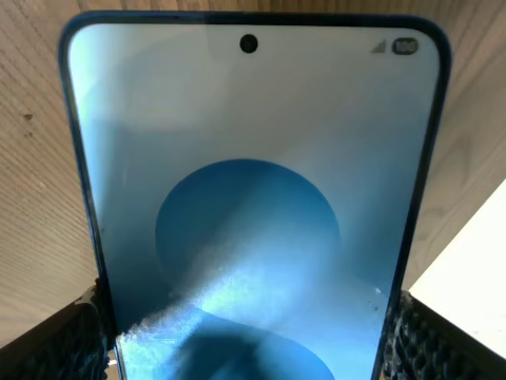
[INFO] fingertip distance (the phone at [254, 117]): 6 cm
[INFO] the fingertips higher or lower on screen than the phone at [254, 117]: lower
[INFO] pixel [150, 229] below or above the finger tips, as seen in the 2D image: above
